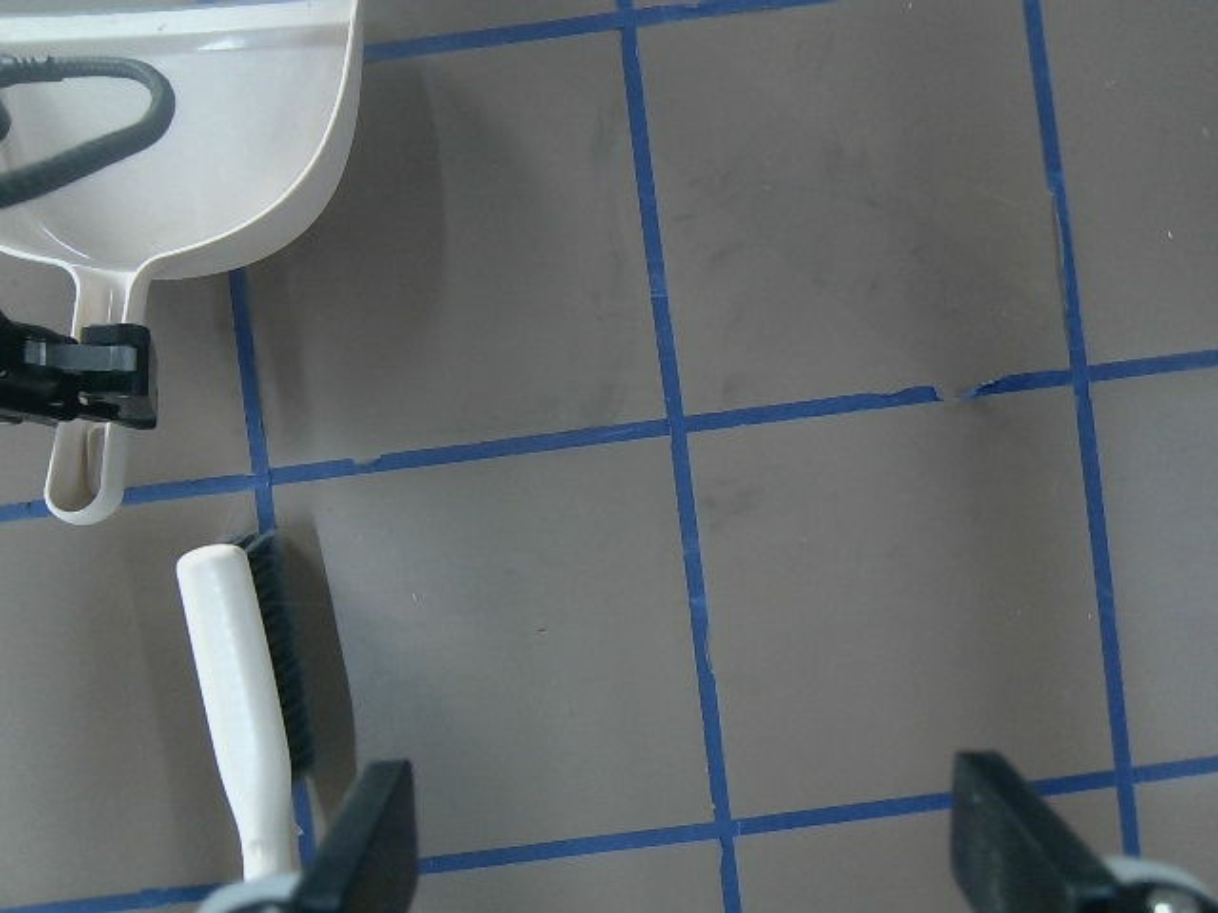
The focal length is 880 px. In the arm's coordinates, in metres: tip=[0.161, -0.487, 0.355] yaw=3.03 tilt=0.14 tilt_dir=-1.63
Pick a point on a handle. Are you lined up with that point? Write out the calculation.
Handle: at (225, 628)
Spot straight below the gripper: (641, 584)
Error right in the picture ≈ -0.220 m
Error up in the picture ≈ -0.015 m
Picture right, in the arm's axes = (cos(yaw), sin(yaw)) = (cos(3.03), sin(3.03)) = (-0.994, 0.111)
Picture up, in the arm's axes = (-sin(yaw), cos(yaw)) = (-0.111, -0.994)
Move = error right × picture right + error up × picture up = -0.220 × (-0.994, 0.111) + (-0.015) × (-0.111, -0.994) = (0.220, -0.010) m
Target = tip + move = (0.161, -0.487) + (0.220, -0.010) = (0.381, -0.497) m
Distance to move = √(0.220² + (-0.010)²) = 0.220 m
Lined up (within 0.02 m)? 0.220 ≥ 0.02, so no
